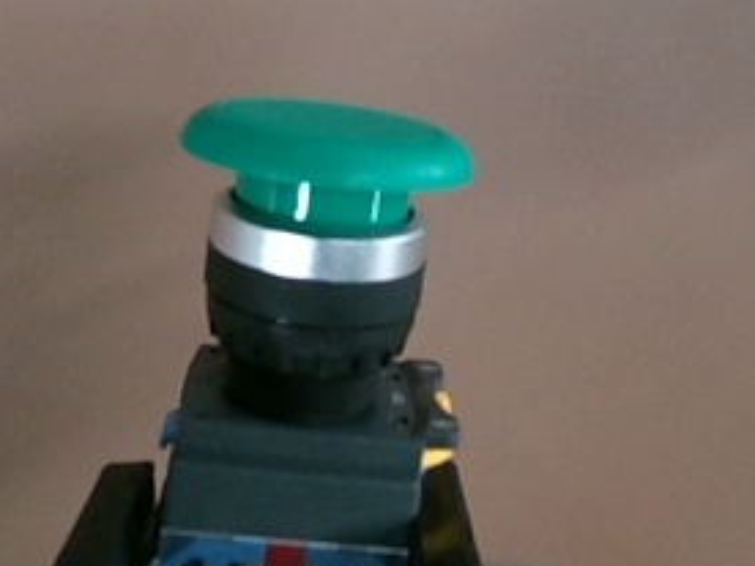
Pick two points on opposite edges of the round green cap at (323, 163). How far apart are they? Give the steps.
Real size ≈ 3.7 cm
Edge pixels: (180, 140), (463, 187)
Apparent size = √((463 − 180)² + (187 − 140)²) = 287 px
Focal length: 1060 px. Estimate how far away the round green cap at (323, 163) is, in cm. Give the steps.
Distance = focal length × real size / apparent size = 1060 × 3.7 / 287 = 13.7 cm
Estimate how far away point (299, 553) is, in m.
0.135
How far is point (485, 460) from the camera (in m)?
0.330
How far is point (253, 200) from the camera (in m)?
0.134
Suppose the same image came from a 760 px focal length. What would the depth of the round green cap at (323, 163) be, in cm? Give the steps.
Distance = focal length × real size / apparent size = 760 × 3.7 / 287 = 9.8 cm
